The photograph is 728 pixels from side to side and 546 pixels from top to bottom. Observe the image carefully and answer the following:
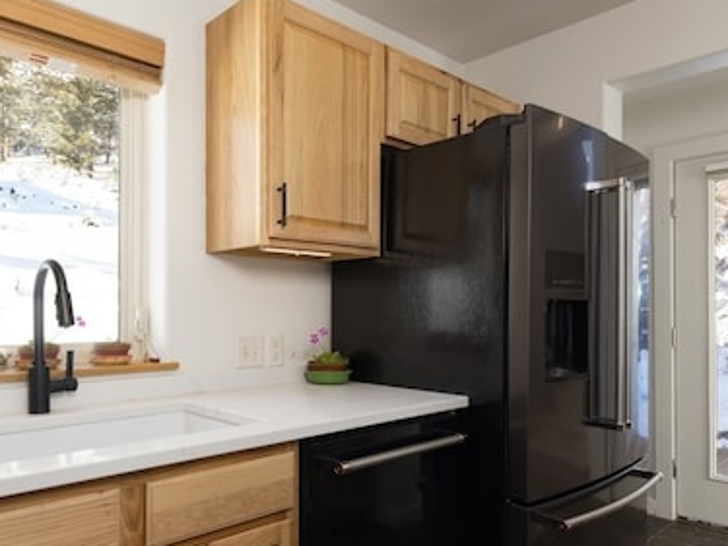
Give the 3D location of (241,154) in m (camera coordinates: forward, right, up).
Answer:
(1.82, -0.40, 0.38)

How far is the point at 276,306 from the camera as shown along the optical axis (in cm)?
217

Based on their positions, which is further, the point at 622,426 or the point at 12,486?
the point at 622,426

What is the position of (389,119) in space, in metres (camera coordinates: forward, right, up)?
(2.15, 0.08, 0.56)

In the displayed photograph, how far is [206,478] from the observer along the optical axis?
3.81ft

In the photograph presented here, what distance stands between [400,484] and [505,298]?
24.7 inches

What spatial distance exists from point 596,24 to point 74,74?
2.28 m

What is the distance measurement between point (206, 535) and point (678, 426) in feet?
10.1

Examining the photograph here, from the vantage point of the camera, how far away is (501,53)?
3127 millimetres

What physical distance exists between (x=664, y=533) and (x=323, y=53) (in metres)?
3.01

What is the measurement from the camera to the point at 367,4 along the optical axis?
8.57ft

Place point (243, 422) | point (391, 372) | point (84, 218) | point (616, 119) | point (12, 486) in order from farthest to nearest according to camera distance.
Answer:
point (616, 119), point (391, 372), point (84, 218), point (243, 422), point (12, 486)

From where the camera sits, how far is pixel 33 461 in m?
0.96

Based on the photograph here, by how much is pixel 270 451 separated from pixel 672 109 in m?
3.28

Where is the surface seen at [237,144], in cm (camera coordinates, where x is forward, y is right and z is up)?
(183, -42, 42)

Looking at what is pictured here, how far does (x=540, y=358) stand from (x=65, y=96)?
170 centimetres

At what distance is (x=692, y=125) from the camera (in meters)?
3.50

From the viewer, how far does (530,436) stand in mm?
1699

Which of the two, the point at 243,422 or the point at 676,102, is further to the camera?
the point at 676,102

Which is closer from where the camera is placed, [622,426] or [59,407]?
[59,407]

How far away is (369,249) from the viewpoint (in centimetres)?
207

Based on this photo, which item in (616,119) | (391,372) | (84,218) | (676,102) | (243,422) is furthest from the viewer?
(676,102)

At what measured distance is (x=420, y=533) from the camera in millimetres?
1625
